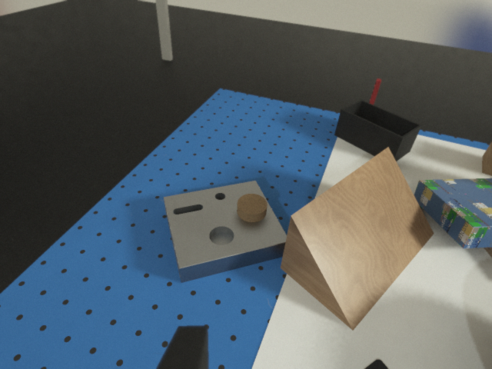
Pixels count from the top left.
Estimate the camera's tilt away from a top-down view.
50°

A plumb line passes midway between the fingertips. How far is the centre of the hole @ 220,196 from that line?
9.1 inches

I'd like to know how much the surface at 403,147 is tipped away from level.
89°

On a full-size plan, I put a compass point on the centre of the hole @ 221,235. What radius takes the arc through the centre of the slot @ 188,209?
1.9 inches

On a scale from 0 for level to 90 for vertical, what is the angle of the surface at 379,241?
41°

